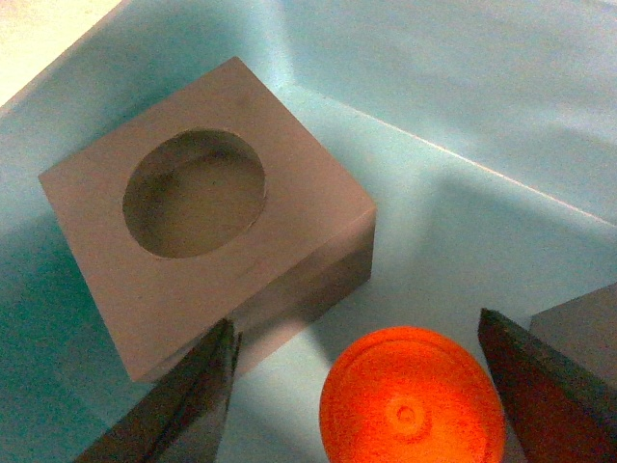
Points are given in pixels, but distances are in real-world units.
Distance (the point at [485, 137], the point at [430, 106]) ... 3.2 centimeters
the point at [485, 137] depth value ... 19.4 centimeters
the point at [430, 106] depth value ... 20.0 centimeters
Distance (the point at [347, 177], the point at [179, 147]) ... 6.4 centimeters
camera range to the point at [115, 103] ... 15.2 centimeters
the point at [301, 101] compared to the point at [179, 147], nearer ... the point at [179, 147]
